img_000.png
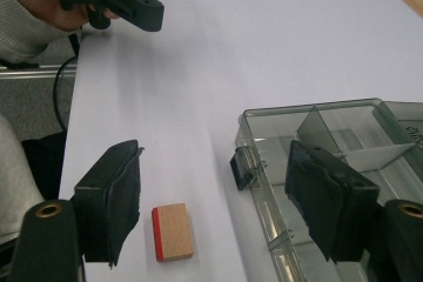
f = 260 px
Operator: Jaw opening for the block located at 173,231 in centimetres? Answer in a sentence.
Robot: A gripper closing on the block located at 173,231 needs an opening of about 2.5 cm.
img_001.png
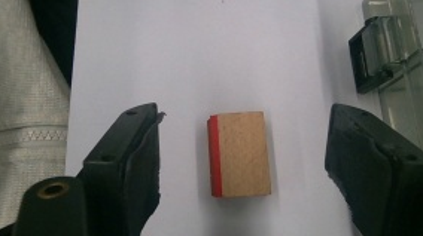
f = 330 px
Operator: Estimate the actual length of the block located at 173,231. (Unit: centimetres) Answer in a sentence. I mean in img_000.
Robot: Lengthwise, the block located at 173,231 comes in at around 3.7 cm.
